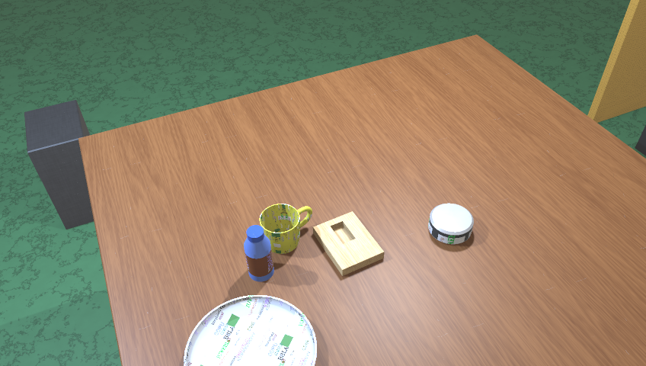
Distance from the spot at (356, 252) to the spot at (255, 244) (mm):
199mm
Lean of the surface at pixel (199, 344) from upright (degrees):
66°
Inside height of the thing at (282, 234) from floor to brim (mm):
63mm
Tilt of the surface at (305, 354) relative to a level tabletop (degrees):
23°
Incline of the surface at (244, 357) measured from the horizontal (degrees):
0°
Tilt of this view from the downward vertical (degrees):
47°
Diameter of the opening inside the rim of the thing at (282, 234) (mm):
73mm
